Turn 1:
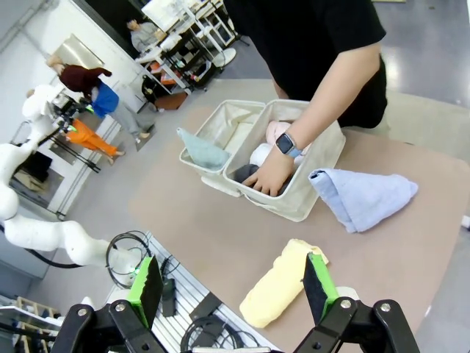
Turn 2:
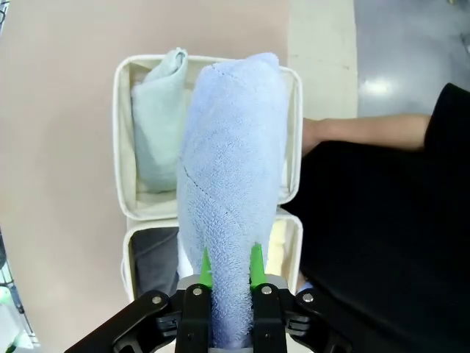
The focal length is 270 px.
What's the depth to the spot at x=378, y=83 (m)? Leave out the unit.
1.49

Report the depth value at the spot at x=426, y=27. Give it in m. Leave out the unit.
1.45

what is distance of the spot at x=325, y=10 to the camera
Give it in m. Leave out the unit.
1.34

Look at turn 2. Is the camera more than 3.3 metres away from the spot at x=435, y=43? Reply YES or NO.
NO

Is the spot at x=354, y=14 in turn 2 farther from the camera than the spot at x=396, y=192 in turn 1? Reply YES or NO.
YES

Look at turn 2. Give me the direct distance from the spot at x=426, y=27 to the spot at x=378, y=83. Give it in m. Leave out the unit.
0.85

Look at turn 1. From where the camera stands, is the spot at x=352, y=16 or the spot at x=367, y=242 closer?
spot at x=352, y=16

